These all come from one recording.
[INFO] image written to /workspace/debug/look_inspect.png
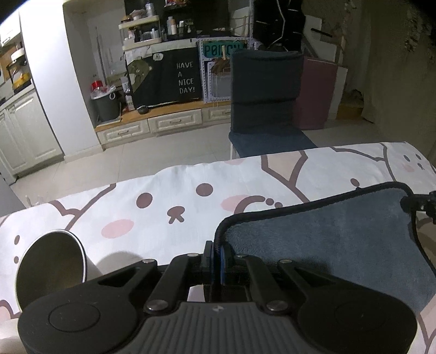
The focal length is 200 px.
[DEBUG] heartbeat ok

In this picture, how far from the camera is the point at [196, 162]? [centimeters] It's roughly 150.5 centimeters from the lens.
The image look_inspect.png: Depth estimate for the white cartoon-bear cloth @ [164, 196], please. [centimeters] Looks like 28.4 centimeters.
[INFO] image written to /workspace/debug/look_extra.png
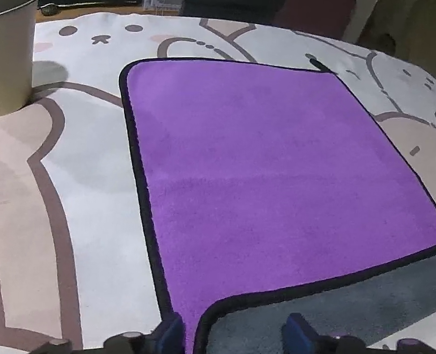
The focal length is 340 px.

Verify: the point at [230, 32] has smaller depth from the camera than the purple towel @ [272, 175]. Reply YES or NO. NO.
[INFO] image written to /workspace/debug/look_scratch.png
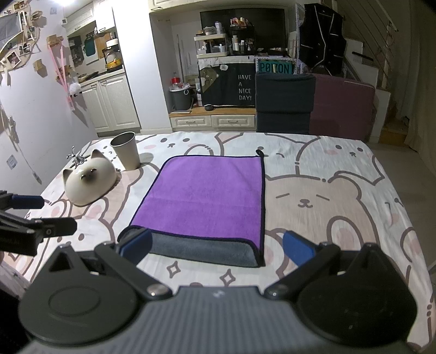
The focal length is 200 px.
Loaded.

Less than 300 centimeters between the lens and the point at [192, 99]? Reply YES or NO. YES.
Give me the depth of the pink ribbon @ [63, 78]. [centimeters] 80.0 centimeters from the camera.
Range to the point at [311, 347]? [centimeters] 3.2 centimeters.
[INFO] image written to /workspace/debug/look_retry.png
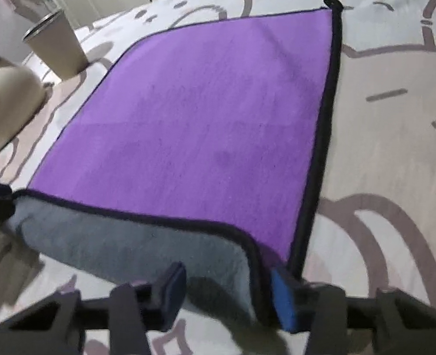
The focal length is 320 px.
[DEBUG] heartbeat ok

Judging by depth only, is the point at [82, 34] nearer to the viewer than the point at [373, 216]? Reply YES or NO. NO.
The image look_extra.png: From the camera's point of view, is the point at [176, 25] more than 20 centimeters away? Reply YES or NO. YES.
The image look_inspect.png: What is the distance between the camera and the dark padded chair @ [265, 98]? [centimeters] 86.1 centimeters or so.
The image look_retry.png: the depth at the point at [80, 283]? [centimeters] Roughly 21.6 centimeters.
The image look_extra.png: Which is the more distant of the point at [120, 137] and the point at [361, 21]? That's the point at [361, 21].
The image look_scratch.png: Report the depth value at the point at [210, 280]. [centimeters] 33.0 centimeters, roughly.
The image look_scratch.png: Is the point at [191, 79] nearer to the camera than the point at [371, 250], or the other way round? The point at [371, 250] is closer.
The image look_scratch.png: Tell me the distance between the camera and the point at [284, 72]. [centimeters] 172.0 centimeters from the camera.
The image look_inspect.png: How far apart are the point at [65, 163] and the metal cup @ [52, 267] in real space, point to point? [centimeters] About 206.3 centimeters.
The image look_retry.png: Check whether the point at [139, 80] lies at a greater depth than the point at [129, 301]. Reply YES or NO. YES.
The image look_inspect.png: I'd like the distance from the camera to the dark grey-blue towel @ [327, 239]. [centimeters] Somewhere near 18.4 centimeters.
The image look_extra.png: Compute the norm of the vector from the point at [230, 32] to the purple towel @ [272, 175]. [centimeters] I'd say 29.8 centimeters.
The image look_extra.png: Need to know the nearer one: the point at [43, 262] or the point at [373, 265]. The point at [43, 262] is the nearer one.
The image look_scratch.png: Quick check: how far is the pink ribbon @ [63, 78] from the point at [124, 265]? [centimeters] The distance is about 131.8 centimeters.
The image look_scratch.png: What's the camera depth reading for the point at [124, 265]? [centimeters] It's about 6.8 centimeters away.
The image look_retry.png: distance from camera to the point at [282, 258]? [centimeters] Its depth is about 17.4 centimeters.
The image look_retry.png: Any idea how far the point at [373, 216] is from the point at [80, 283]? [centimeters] Around 20.6 centimeters.
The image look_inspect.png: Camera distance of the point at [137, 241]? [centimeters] Estimated at 23.7 centimeters.
